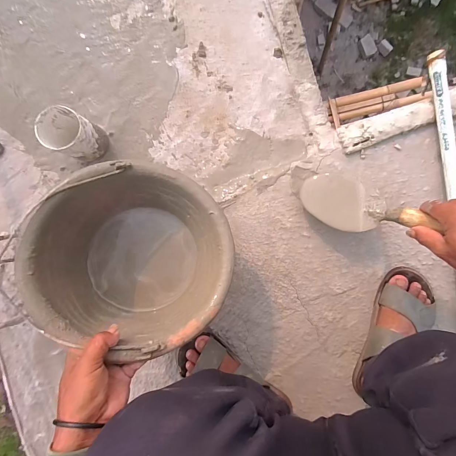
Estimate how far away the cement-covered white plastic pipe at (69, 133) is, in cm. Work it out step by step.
Opposite edges: (33, 127), (103, 151)
True span: about 13.6 cm
Span in the image = sqrt((103 - 33)^2 + (151 - 127)^2) = 74 px
Focal length: about 290 px
Depth = focal length * true span / span in the image = 290 * 13.6 / 74 = 53.3 cm
